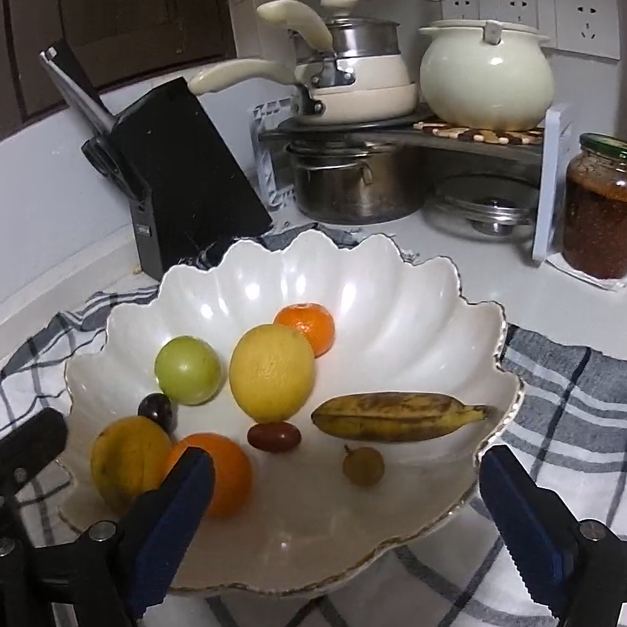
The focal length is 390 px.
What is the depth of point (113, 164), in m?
0.329
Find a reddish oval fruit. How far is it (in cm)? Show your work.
Location: (272, 435)
Edge pixels: (247, 439), (301, 437)
Apparent size = √((301 − 247)² + (439 − 437)²) = 54 px
Actual size ≈ 3.3 cm
Distance = focal length × actual size ÷ apparent size = 390 × 3.3 ÷ 54 = 23.8 cm
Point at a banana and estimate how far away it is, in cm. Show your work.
Location: (397, 417)
Edge pixels: (402, 392), (402, 442)
Apparent size = 442 − 392 = 50 px
Actual size ≈ 2.7 cm
Distance = focal length × actual size ÷ apparent size = 390 × 2.7 ÷ 50 = 21.1 cm
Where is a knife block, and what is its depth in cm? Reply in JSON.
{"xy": [183, 173], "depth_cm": 37.5}
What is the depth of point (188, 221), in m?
0.407
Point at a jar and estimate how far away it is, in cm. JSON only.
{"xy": [606, 206], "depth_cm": 30.1}
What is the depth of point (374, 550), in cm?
13.0
